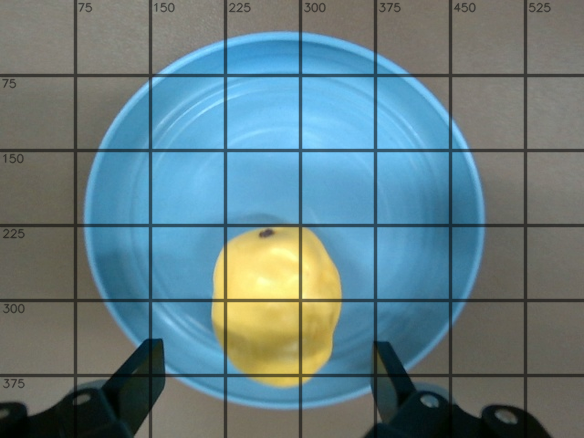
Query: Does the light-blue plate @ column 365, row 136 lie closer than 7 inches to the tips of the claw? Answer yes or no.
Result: Yes
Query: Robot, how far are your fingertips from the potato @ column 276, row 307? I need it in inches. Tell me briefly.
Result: Estimated at 1.0 inches.
